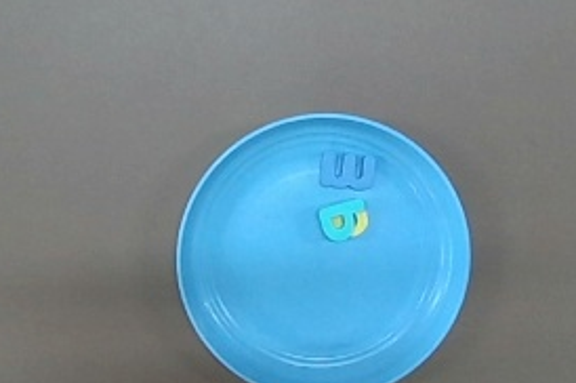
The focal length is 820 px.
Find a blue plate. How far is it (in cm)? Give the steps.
Position in the image: (318, 301)
Endpoints: (177, 256), (469, 256)
Size in pixels = 469 - 177 = 292 px
Real size ≈ 19.7 cm
Depth = focal length × real size / size in pixels = 820 × 19.7 / 292 = 55.3 cm
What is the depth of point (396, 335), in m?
0.57
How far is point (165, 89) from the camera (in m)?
0.56
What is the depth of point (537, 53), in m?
0.55
